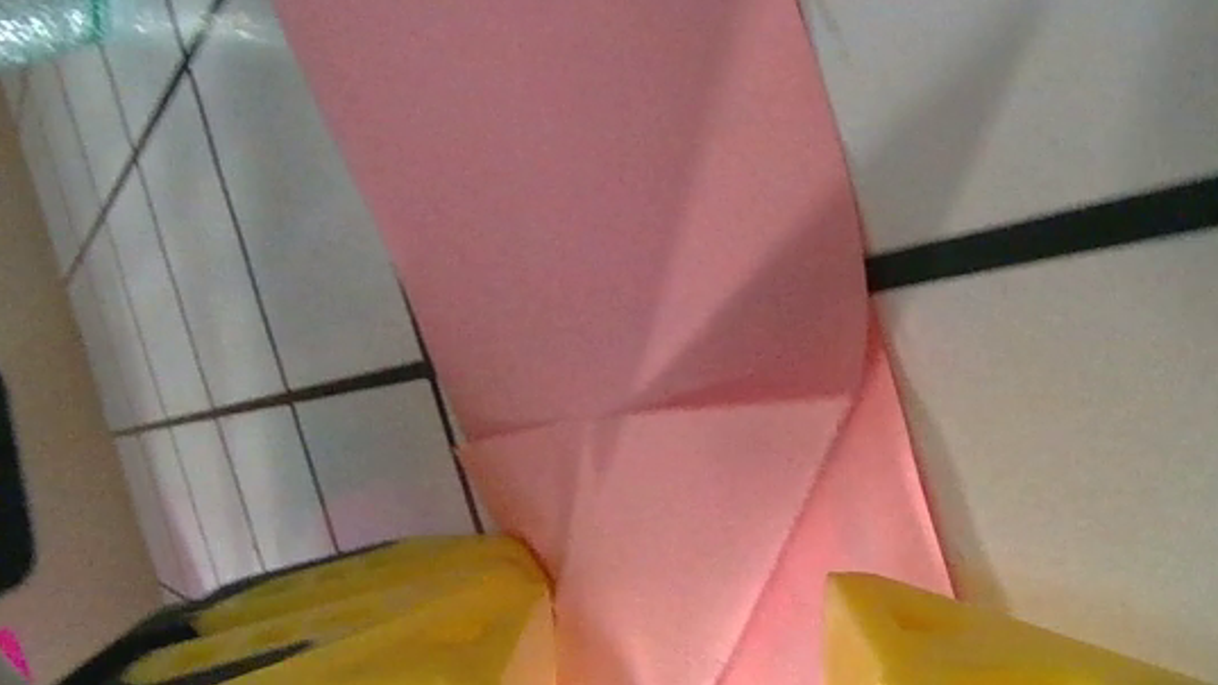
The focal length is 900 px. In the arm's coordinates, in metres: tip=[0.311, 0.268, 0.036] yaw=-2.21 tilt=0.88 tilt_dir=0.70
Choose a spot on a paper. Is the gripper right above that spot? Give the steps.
Paper: pixel (597, 193)
Spot straight below the gripper: (819, 549)
Gap right in the picture ≈ -0.039 m
Gap up in the picture ≈ 0.039 m
Picture right, in the arm's axes = (cos(yaw), sin(yaw)) = (cos(-2.21), sin(-2.21)) = (-0.597, -0.803)
Picture up, in the arm's axes = (-sin(yaw), cos(yaw)) = (0.803, -0.597)
Move = gap right × picture right + gap up × picture up = -0.039 × (-0.597, -0.803) + 0.039 × (0.803, -0.597) = (0.055, 0.008) m
New position = tip + move = (0.311, 0.268) + (0.055, 0.008) = (0.366, 0.276) m
Distance to move = √(0.055² + 0.008²) = 0.056 m
Lined up (within 0.02 m)? 0.056 ≥ 0.02, so no
